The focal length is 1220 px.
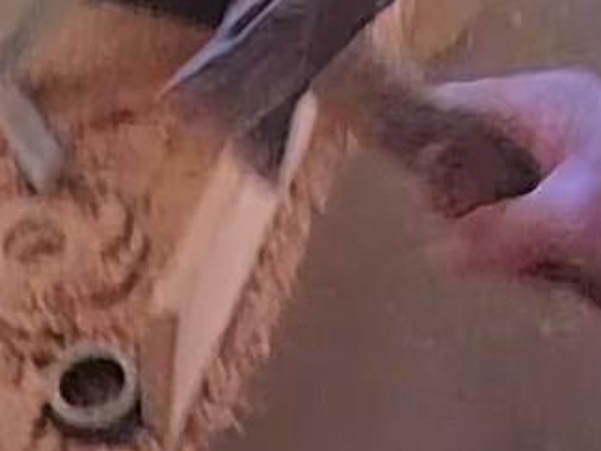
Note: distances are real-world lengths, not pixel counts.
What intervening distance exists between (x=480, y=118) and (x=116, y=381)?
263mm

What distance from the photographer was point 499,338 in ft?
2.238

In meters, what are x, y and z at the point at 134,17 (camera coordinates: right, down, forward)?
(-0.115, -0.145, 0.842)

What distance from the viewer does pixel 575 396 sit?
0.688 metres

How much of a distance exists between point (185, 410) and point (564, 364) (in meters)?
0.213

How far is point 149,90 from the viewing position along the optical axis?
0.786 meters

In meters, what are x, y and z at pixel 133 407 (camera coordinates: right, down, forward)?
(-0.086, 0.093, 0.624)

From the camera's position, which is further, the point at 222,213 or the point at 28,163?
the point at 28,163

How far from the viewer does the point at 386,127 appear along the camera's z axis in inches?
18.51

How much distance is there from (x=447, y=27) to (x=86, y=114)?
26.7cm

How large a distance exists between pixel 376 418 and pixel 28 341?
0.635 feet

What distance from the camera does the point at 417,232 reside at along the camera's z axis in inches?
25.36

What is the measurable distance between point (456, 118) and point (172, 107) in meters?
0.335

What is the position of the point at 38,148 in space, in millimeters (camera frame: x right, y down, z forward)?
(-161, -47, 739)

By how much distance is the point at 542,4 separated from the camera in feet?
2.867

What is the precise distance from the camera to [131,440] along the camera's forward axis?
627 millimetres

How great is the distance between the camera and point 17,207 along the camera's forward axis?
0.704 meters

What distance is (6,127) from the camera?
0.748 meters

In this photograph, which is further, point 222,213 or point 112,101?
point 112,101

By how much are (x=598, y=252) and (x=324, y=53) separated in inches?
5.00
